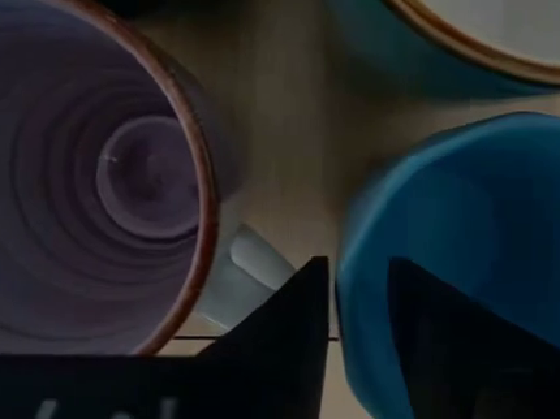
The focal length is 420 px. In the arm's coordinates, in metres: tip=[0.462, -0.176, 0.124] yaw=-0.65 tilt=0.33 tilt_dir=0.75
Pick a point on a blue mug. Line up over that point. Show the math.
Blue mug: at (534, 204)
Going straight down, the gripper lands at: (366, 281)
Offset right in the picture ≈ 0.062 m
Offset up in the picture ≈ 0.019 m
Picture right, in the arm's axes = (cos(yaw), sin(yaw)) = (cos(-0.65), sin(-0.65)) = (0.796, -0.605)
Picture up, in the arm's axes = (-sin(yaw), cos(yaw)) = (0.605, 0.796)
Move = offset right × picture right + offset up × picture up = 0.062 × (0.796, -0.605) + 0.019 × (0.605, 0.796) = (0.061, -0.022) m
Target = tip + move = (0.462, -0.176) + (0.061, -0.022) = (0.523, -0.198) m
Distance to move = √(0.061² + (-0.022)²) = 0.065 m
Lined up already (within 0.02 m)? 0.065 ≥ 0.02, so no
